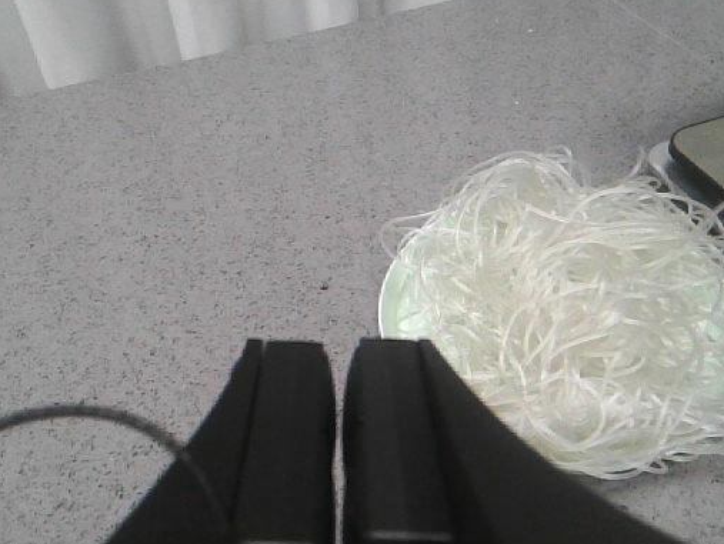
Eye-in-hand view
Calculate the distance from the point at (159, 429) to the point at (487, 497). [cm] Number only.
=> 32.3
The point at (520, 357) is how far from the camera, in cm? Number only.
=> 31.4
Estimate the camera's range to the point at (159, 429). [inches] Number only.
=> 14.4
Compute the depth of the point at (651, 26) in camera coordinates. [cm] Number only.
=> 61.6
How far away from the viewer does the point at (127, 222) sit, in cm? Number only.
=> 48.9
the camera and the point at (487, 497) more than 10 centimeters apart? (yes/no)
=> no
